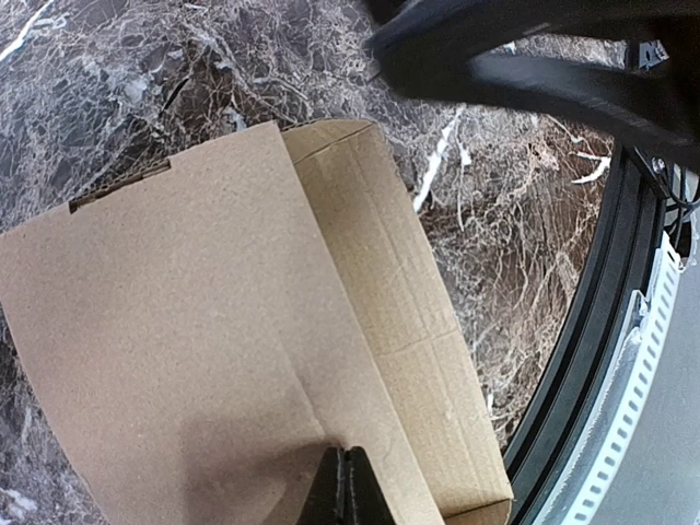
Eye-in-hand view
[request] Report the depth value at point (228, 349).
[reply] It's about 0.088 m away.
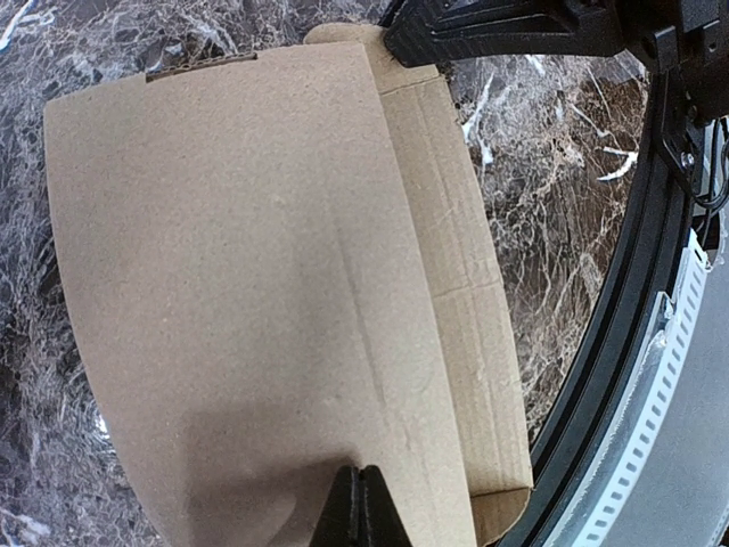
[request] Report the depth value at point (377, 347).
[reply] It's about 0.097 m away.
